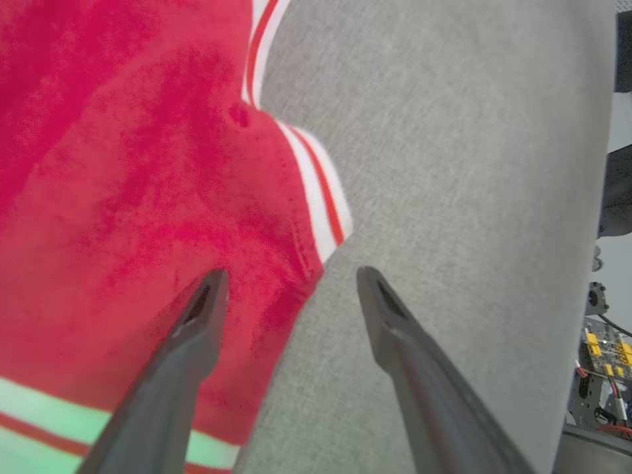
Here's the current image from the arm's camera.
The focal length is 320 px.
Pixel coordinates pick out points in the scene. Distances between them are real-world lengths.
The distance of pixel x=497, y=36 from pixel x=535, y=48 is about two inches.
Weighing pixel x=284, y=448 against pixel x=338, y=43 for camera distance, the nearer is pixel x=284, y=448.
For pixel x=535, y=48 versus pixel x=505, y=142, closer to the camera is pixel x=505, y=142.
The distance separating pixel x=342, y=422 and pixel x=338, y=43 is roughly eight inches.
Relative to the camera, pixel x=541, y=433 sits at a depth of eight inches.
Pixel x=497, y=36 has a depth from the camera of ten inches.
